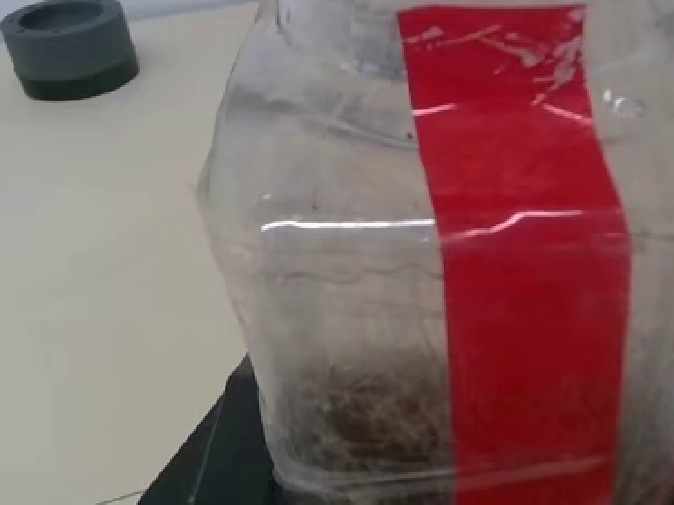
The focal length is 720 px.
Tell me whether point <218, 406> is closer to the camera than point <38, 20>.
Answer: Yes.
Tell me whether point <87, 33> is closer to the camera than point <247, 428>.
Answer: No.
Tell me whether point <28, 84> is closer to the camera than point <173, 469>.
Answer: No.
